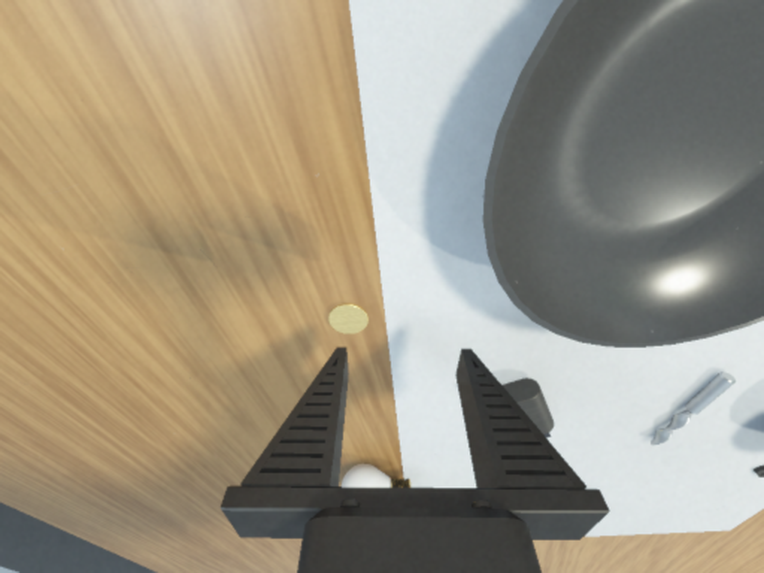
Measure the gap from the fingertips to the coin at pixel (348, 318). Answer in a sentence.
Answer: The coin at pixel (348, 318) is located 2.1 in from the end effector's fingertips.
In order to align with the drill bit at pixel (696, 406), should the arm translate left or right? Answer in a sentence.
Answer: In the photo, the drill bit at pixel (696, 406) is found to the right of the gripper.
side-to-side offset of the bowl at pixel (634, 173) from fingertips
Answer in a sentence.
Answer: In the left-right direction, the bowl at pixel (634, 173) is displaced from the claw by 3.6 in right.
For alignment with point (682, 42), is a rightward move of the end effector required?
Answer: Yes.
distance left right from fingers to point (232, 209)? Answer in a sentence.
Answer: For the fingers to line up with point (232, 209), the hand should shift 2.9 in left.
Point (146, 151), left or right of the fingertips, and how much? Answer in a sentence.
Answer: Compared with the fingertips, point (146, 151) sits off to the side by 4.0 in left.
